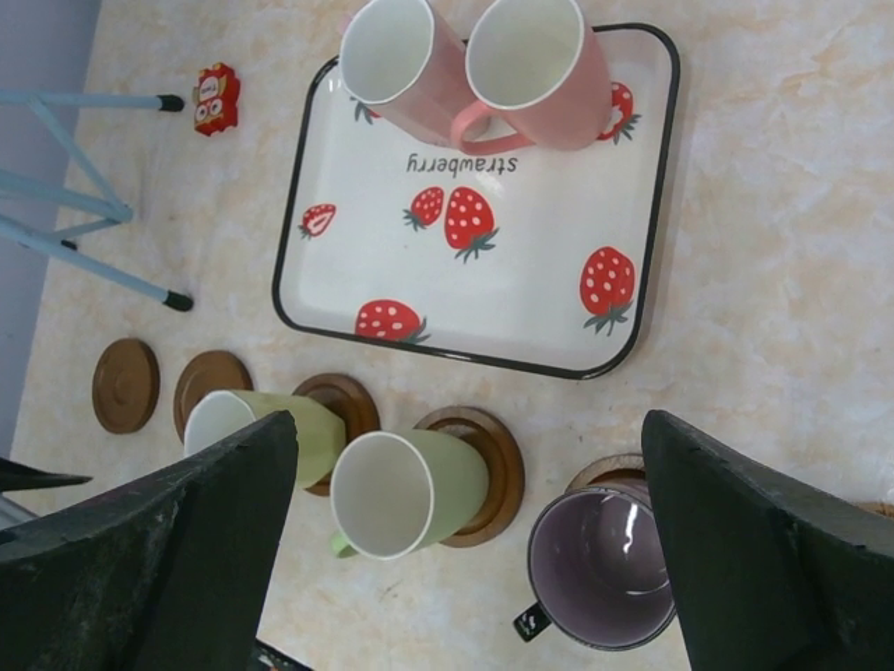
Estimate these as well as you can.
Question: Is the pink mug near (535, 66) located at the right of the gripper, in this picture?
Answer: yes

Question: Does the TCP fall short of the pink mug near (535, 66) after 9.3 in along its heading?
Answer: yes

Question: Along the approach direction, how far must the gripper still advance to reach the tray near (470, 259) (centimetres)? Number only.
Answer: 29.5

